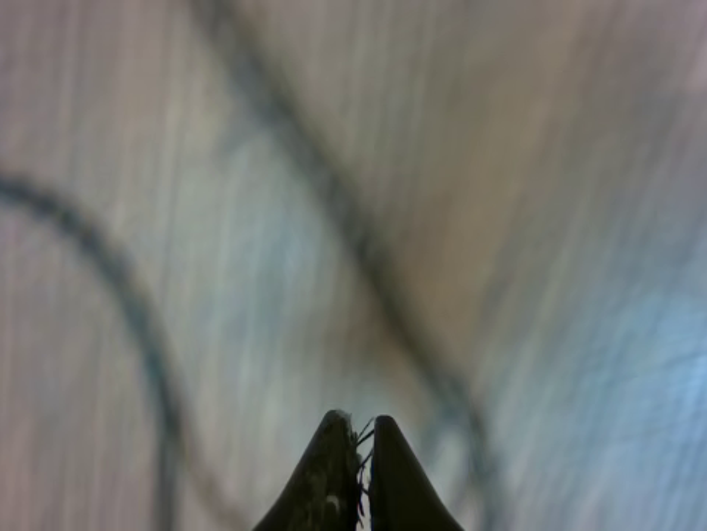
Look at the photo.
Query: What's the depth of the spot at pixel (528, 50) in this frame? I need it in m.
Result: I'd say 0.124 meters.
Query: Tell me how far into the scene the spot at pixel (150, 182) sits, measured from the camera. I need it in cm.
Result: Roughly 14.2 centimeters from the viewpoint.
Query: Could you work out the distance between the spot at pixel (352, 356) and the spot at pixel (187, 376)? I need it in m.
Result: They're about 0.053 meters apart.
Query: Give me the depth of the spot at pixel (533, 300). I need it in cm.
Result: Looks like 13.5 centimeters.
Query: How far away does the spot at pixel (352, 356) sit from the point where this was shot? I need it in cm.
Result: It's roughly 14.4 centimeters from the lens.
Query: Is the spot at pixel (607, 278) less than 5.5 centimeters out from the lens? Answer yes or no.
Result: No.
